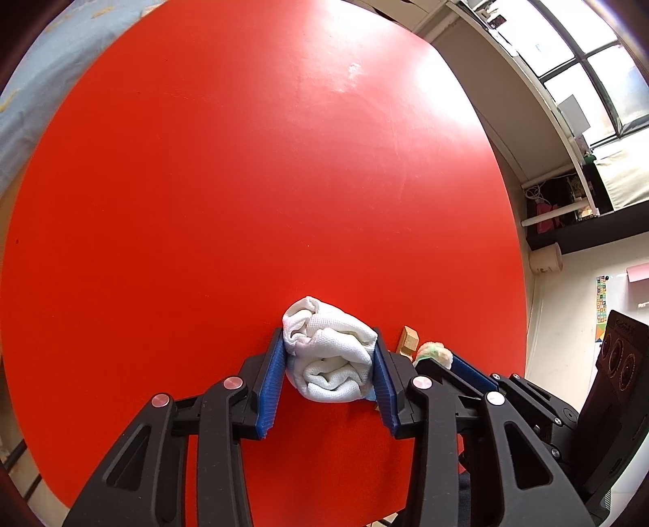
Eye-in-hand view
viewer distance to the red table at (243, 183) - 135 mm
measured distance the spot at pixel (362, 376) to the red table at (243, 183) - 122 mm
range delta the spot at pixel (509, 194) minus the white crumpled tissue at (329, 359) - 1210 mm
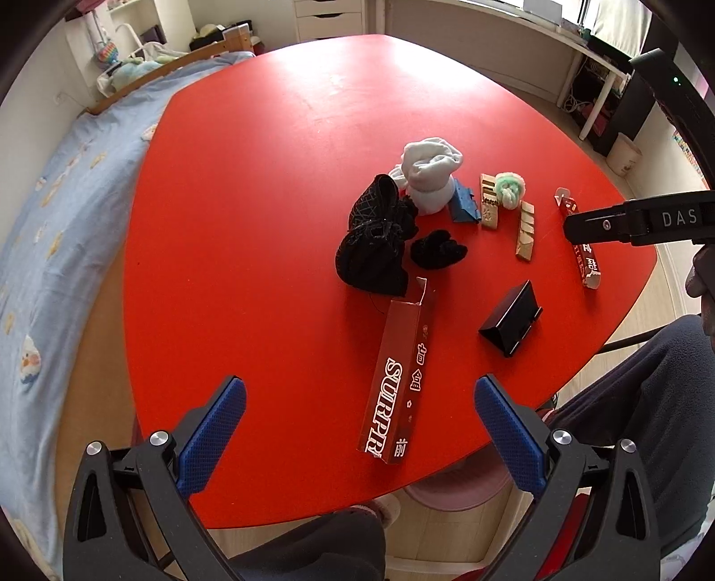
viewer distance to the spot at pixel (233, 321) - 155 mm
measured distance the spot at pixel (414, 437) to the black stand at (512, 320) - 82 mm
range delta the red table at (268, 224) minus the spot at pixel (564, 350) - 43 mm
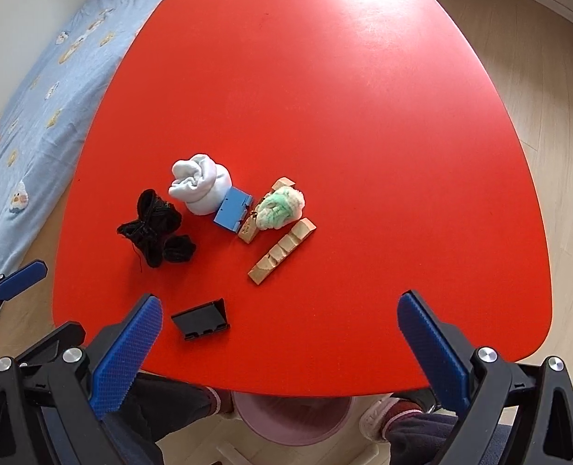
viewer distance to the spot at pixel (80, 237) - 281 mm
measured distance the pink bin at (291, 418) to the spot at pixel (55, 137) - 811 mm
